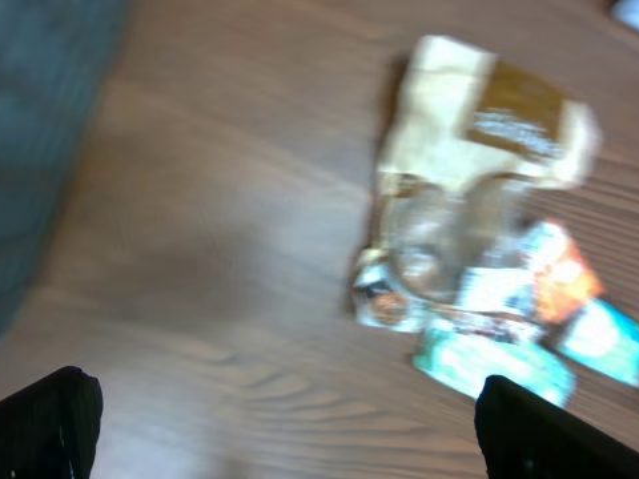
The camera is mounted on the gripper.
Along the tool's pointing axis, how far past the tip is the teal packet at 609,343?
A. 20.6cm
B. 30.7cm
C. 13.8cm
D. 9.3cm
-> A. 20.6cm
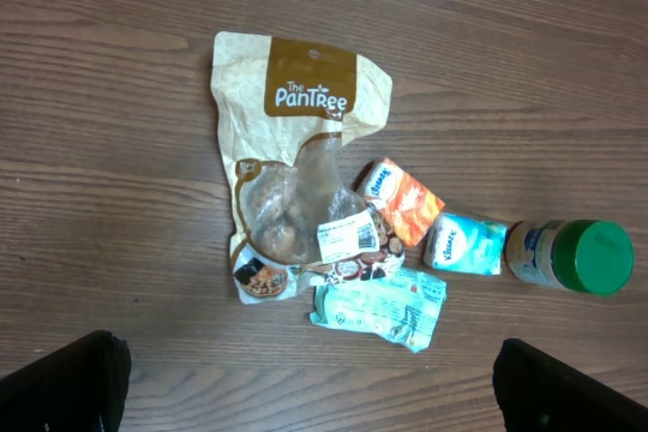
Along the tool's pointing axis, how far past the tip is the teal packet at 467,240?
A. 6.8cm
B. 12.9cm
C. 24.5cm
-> C. 24.5cm
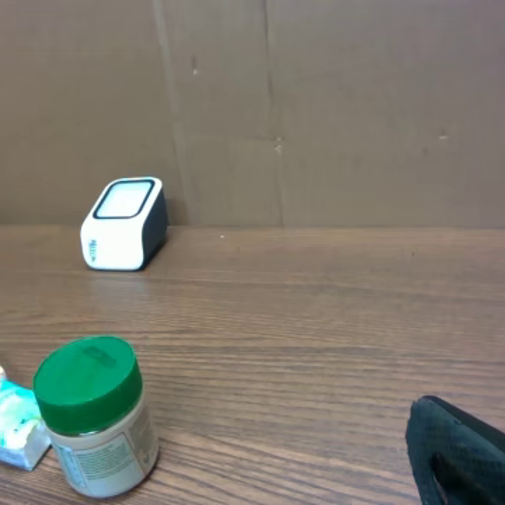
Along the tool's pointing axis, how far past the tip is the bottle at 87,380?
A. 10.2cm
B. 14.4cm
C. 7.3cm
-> B. 14.4cm
